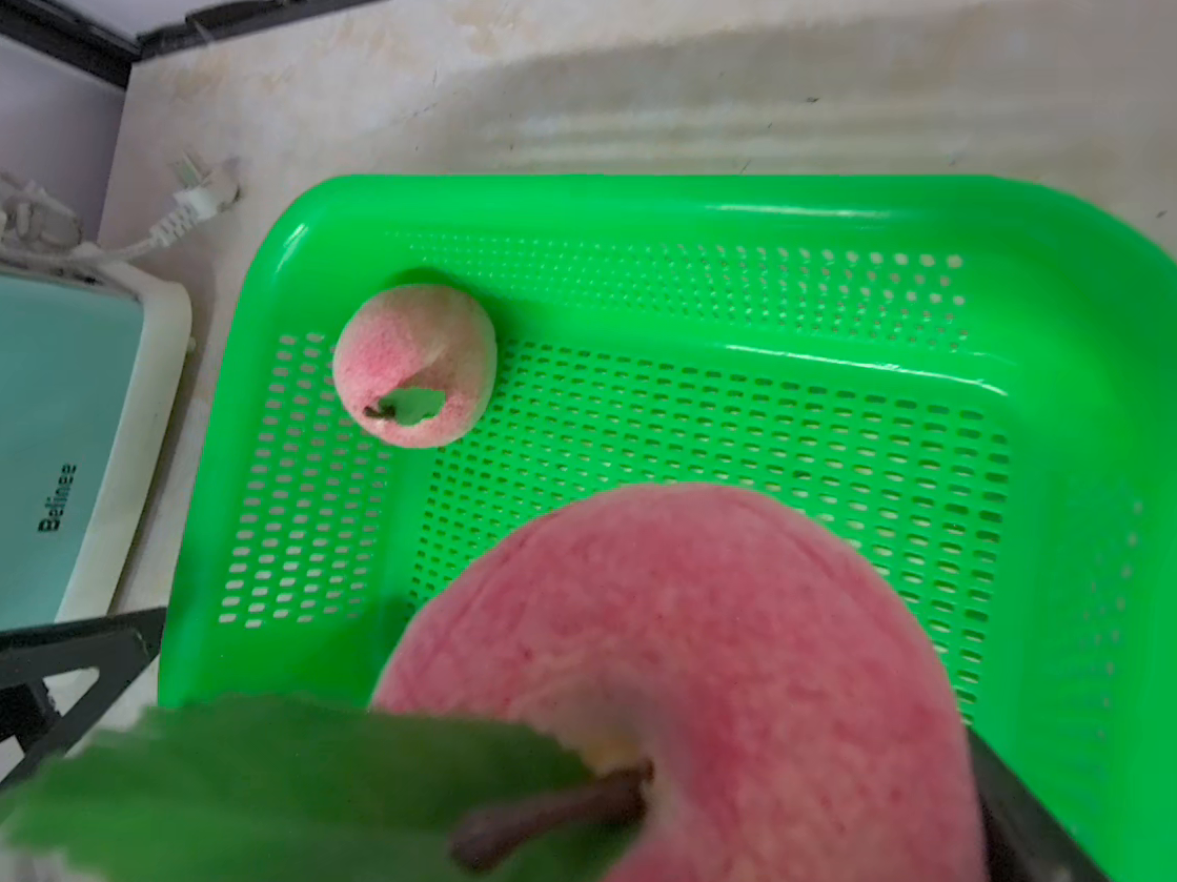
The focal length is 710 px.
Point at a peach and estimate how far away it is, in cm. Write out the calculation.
Location: (418, 349)
Edge pixels: (332, 365), (495, 365)
Size in the image = 495 - 332 = 163 px
Real size ~ 7.2 cm
Depth = focal length * real size / size in the image = 710 * 7.2 / 163 = 31.4 cm
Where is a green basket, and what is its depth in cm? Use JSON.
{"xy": [936, 357], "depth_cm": 26.8}
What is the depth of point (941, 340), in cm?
25.3
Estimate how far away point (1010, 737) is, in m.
0.244
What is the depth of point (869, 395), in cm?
28.6
